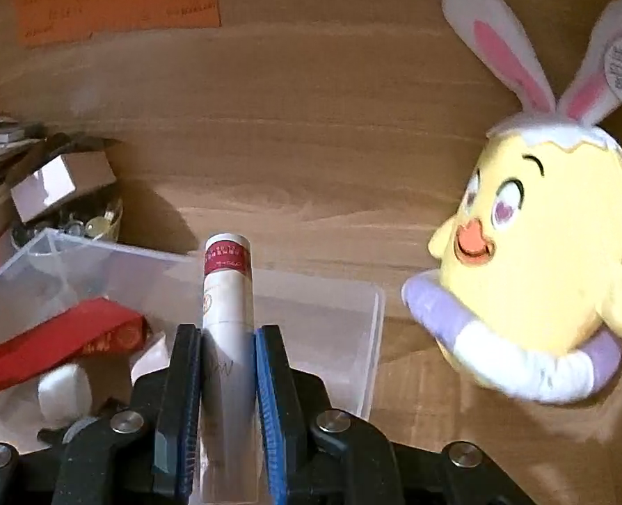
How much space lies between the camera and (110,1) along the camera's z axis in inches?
11.20

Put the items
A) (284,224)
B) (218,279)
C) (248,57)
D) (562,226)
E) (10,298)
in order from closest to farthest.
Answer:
(218,279) < (562,226) < (10,298) < (248,57) < (284,224)

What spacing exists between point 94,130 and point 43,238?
0.420ft

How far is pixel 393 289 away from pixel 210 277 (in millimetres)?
267

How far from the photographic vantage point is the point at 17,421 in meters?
0.227

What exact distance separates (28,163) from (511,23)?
38.7 cm

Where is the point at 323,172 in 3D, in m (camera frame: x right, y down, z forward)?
(0.012, -0.067, 0.357)

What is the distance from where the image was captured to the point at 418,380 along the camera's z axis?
0.292 meters

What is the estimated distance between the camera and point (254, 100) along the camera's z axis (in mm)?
328

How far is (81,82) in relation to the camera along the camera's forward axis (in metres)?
0.328

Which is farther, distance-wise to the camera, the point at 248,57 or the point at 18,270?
the point at 248,57

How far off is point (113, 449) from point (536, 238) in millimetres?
220

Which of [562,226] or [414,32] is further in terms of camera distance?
[414,32]

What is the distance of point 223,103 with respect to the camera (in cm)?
33.2

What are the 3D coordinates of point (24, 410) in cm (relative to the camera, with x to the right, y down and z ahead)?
(-19.3, 11.5, 23.6)

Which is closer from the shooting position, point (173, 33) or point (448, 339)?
point (448, 339)

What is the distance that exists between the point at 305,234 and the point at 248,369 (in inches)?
11.19

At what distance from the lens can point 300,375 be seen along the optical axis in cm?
10.1

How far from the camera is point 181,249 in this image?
1.357 feet

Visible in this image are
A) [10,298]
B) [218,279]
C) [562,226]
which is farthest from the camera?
[10,298]

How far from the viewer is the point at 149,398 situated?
88 mm

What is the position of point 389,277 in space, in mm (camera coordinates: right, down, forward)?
(75, 24, 403)

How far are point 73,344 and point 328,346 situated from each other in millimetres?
171
